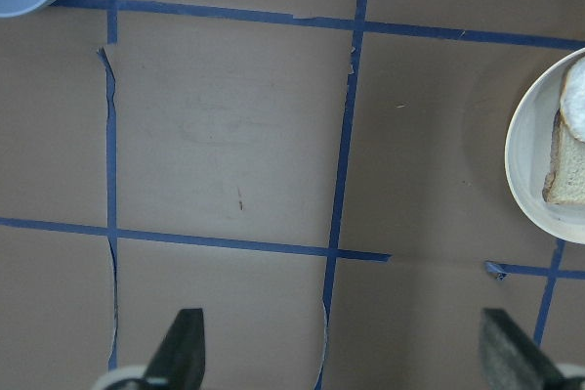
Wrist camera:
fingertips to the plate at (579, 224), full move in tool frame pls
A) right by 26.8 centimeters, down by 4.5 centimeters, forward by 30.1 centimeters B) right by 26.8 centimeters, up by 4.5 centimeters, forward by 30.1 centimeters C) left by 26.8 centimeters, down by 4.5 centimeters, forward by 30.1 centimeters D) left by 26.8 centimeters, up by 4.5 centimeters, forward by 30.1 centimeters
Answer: A) right by 26.8 centimeters, down by 4.5 centimeters, forward by 30.1 centimeters
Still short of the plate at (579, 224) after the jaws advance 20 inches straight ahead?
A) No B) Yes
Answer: A) No
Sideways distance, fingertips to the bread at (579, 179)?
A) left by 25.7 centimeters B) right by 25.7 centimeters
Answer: B) right by 25.7 centimeters
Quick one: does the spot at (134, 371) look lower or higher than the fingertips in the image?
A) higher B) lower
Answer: B) lower
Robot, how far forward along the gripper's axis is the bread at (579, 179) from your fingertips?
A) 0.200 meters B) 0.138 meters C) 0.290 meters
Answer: C) 0.290 meters
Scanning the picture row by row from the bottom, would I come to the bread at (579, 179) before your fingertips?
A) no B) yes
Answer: A) no
